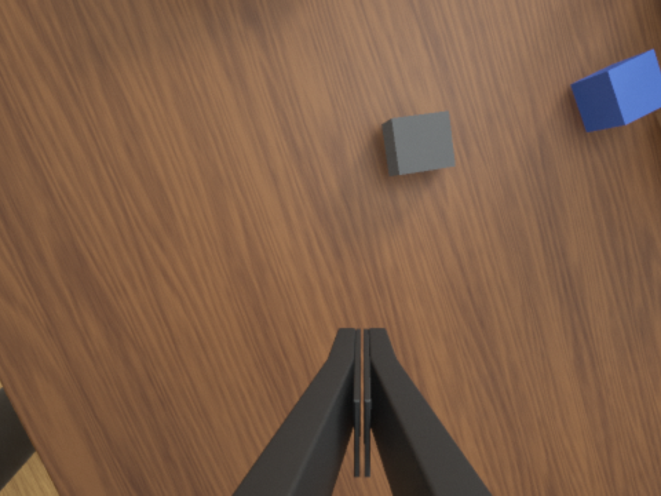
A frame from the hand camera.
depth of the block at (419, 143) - 21.8 centimetres
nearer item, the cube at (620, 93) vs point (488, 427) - the cube at (620, 93)
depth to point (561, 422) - 26.9 centimetres
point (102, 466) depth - 23.3 centimetres
